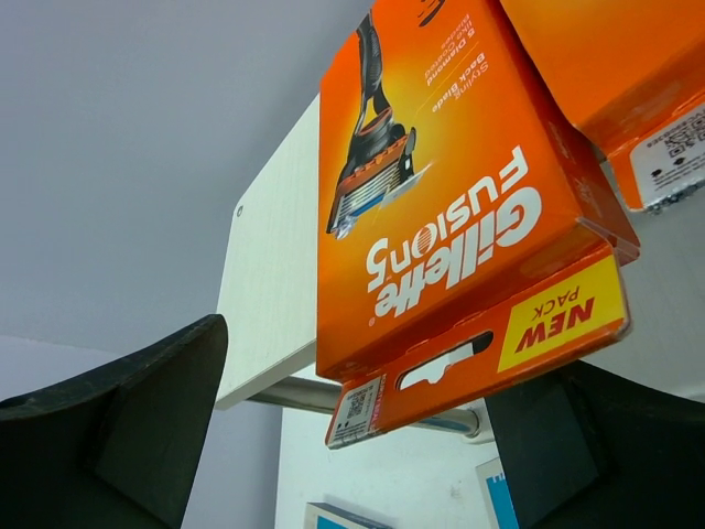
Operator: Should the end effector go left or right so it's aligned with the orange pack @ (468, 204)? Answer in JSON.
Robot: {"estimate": "right"}
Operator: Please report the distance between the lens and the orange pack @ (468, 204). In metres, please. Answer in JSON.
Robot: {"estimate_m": 0.113}
